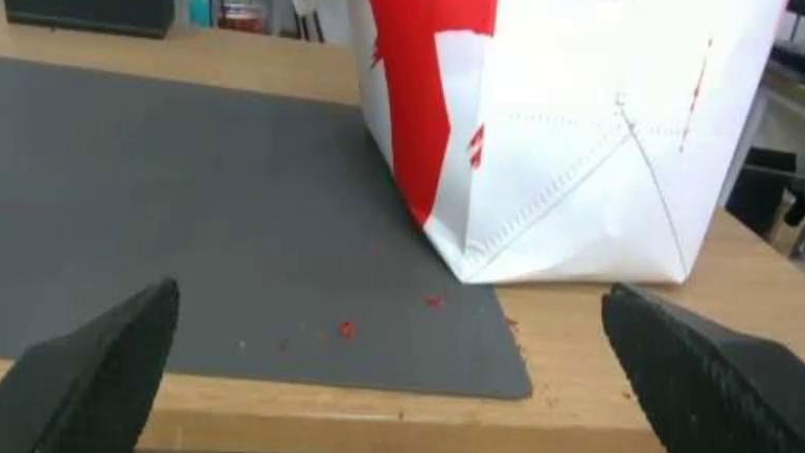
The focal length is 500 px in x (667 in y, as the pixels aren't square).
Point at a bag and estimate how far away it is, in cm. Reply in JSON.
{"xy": [560, 70], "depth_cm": 29.2}
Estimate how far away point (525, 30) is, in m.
0.284
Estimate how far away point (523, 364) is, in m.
0.271
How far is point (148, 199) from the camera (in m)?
0.355
